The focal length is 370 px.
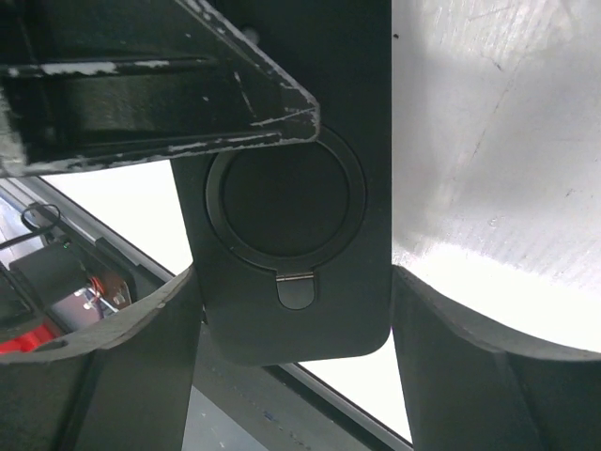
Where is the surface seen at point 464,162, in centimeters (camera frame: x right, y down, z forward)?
(6.2, -2.6, 13.8)

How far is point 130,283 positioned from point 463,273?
0.33 m

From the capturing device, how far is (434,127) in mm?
139

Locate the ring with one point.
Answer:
(286, 202)

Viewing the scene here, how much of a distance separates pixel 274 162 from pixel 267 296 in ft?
0.18

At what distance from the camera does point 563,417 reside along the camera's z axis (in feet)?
0.17

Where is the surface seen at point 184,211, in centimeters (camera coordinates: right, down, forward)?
(-4.1, -0.6, 12.7)

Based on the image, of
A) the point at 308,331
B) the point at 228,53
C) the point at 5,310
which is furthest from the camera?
the point at 5,310

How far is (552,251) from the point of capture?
13.5 centimetres

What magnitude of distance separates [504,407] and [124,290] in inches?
15.40

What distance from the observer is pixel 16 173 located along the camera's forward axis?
0.293 ft

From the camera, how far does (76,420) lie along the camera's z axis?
0.06m

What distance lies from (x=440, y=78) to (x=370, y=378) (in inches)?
7.06

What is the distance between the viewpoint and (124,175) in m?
0.29

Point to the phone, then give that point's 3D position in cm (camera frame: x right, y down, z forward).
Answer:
(366, 235), at (2.4, 0.2, 13.2)

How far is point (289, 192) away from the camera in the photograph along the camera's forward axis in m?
0.12

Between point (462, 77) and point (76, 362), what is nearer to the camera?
point (76, 362)

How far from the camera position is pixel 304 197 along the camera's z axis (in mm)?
125
